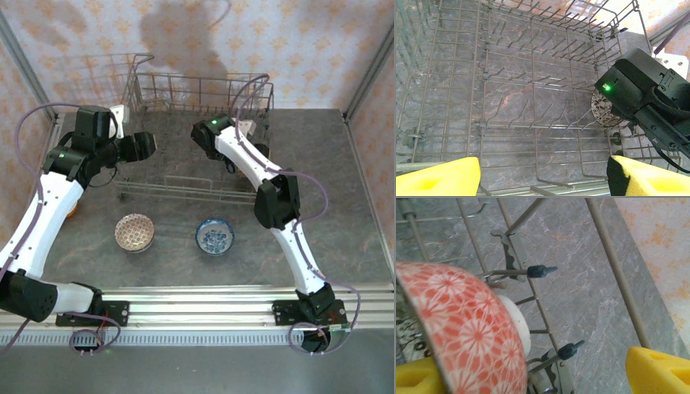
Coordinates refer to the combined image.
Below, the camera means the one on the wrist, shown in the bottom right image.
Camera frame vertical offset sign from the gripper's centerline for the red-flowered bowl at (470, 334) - Up
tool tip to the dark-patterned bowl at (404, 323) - 11.4 cm
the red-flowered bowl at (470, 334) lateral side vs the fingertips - Left
